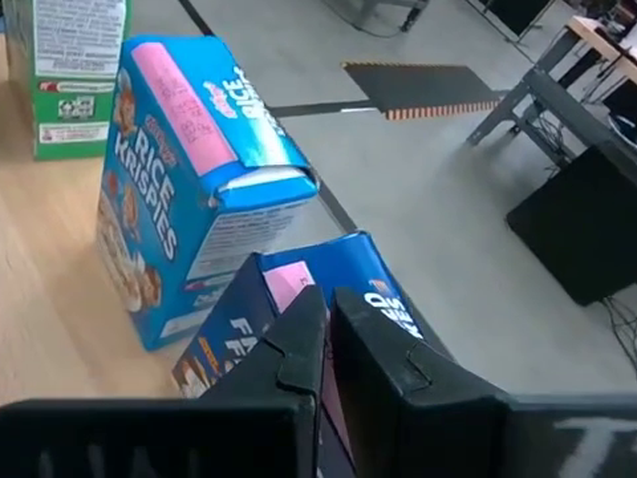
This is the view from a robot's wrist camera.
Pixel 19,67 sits 8.4 inches from the camera.
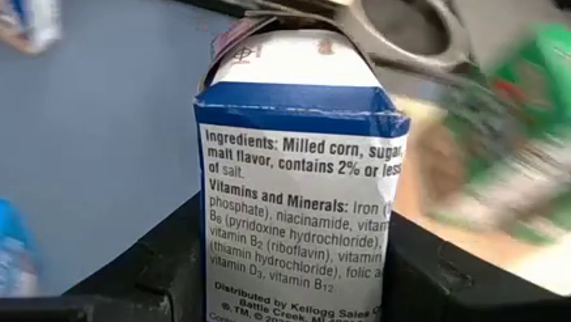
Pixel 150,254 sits 2.7 inches from the camera.
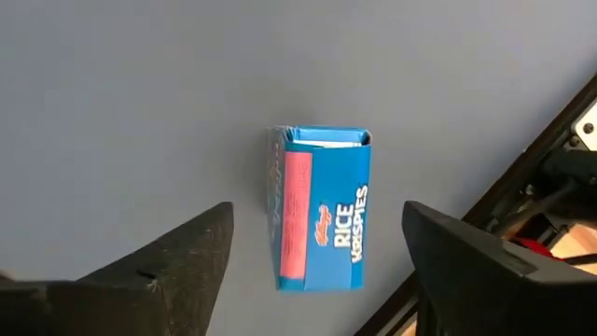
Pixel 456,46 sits 9.8 inches from the camera.
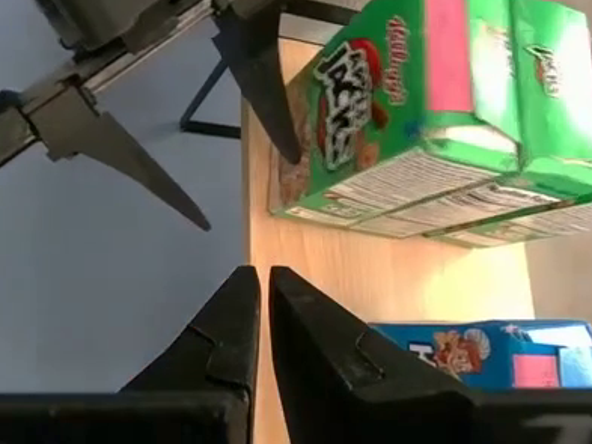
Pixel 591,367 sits 6.7 inches from the camera.
